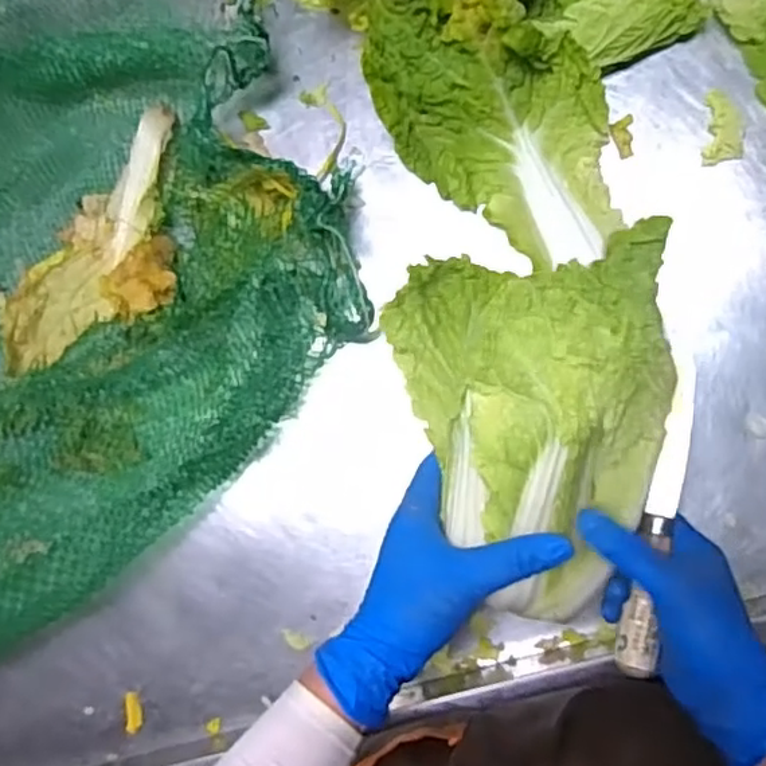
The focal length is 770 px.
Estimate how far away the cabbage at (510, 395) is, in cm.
48.6
